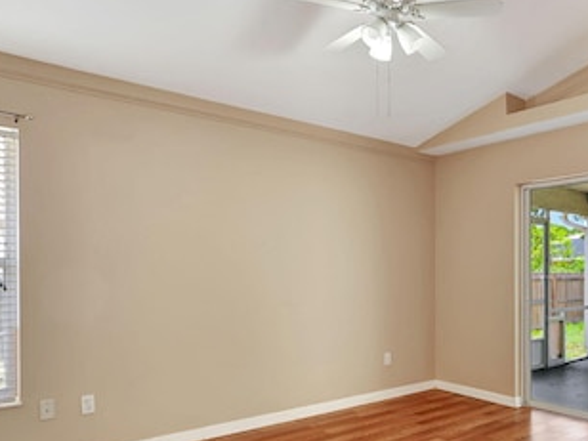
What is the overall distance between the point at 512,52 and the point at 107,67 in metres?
2.80

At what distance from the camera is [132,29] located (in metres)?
3.54

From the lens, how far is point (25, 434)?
11.8 ft

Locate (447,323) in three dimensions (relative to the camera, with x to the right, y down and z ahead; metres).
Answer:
(1.61, 1.08, 5.24)

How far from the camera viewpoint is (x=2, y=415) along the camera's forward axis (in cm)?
354

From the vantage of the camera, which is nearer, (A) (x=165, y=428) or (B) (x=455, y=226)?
(A) (x=165, y=428)

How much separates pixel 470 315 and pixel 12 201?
3792mm

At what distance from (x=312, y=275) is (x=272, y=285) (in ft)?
1.31

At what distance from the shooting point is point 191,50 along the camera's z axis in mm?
3758

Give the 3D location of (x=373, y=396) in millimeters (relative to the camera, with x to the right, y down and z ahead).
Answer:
(770, 1705, 4908)

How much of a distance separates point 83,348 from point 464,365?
335cm

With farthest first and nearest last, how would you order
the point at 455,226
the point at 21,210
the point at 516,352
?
the point at 455,226 → the point at 516,352 → the point at 21,210

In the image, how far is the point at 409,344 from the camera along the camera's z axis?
5.20 meters

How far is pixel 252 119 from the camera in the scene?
450cm

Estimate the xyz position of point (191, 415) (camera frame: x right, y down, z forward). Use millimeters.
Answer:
(-735, 1477, 4088)

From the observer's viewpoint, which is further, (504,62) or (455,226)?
(455,226)

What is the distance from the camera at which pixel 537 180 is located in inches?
175

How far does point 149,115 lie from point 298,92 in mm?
1073

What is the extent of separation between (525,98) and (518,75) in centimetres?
36

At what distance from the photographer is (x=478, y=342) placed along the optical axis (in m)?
4.87

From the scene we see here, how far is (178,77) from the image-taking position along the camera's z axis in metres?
4.03

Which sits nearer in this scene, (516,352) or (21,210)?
(21,210)

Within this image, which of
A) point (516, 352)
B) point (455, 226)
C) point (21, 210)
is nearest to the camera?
point (21, 210)
